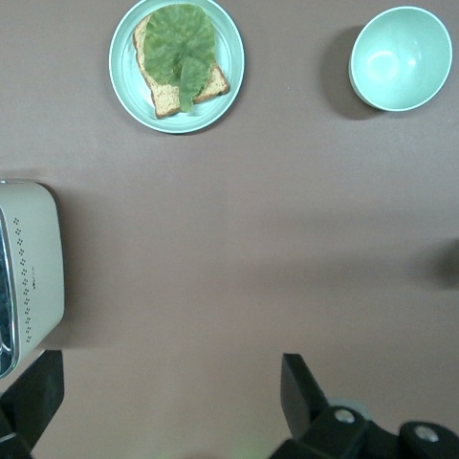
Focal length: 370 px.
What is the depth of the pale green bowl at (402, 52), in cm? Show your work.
Real span ≈ 13.4 cm
Edges: (350, 58), (451, 58)
Span in the image = 451 − 350 = 101 px
Depth = focal length × real span / span in the image = 370 × 13.4 / 101 = 49.1 cm
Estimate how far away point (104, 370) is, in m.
0.655
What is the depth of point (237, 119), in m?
0.573
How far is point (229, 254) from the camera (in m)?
0.611
